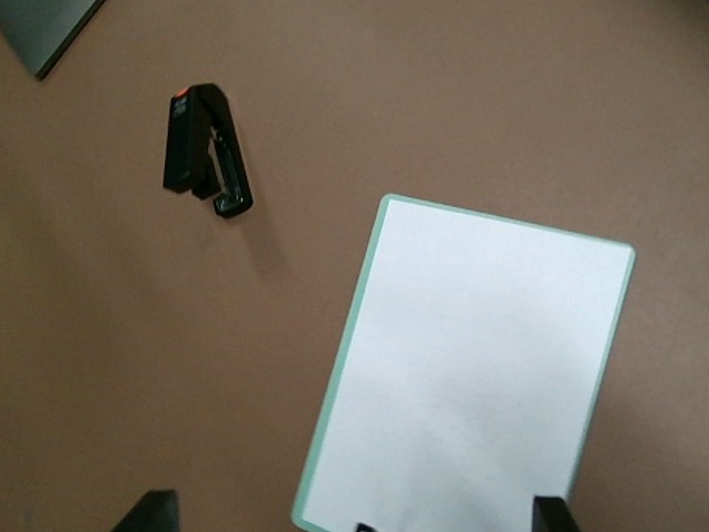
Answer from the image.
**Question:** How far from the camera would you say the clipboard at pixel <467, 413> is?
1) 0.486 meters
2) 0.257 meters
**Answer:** 1

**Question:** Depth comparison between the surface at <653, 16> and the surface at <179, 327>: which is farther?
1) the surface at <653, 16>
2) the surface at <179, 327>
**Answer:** 2

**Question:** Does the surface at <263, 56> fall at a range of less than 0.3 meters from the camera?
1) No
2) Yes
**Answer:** 1

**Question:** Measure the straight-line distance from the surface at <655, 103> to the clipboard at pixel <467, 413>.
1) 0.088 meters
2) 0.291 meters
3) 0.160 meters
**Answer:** 2

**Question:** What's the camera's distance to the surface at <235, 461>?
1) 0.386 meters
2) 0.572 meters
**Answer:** 2

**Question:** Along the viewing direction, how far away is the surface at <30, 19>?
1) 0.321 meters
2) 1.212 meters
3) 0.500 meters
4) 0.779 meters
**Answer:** 4

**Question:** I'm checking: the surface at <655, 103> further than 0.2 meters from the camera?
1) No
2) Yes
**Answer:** 2

